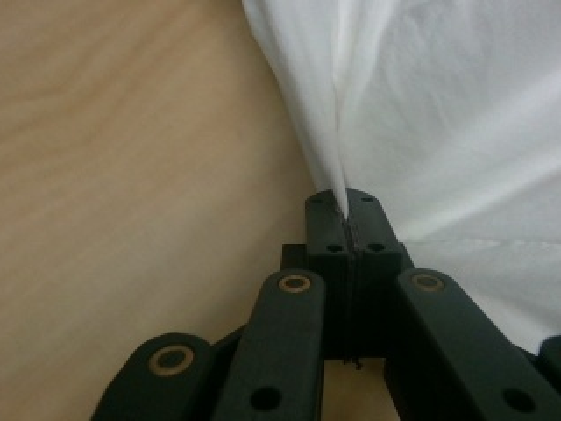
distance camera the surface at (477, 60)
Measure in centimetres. roughly 14.6 centimetres
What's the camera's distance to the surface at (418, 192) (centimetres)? roughly 13.3 centimetres
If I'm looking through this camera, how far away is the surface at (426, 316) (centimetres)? roughly 6.3 centimetres
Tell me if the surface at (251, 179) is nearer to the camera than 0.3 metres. yep
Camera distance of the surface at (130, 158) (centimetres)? roughly 13.7 centimetres
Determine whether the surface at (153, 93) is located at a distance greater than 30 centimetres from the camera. nope
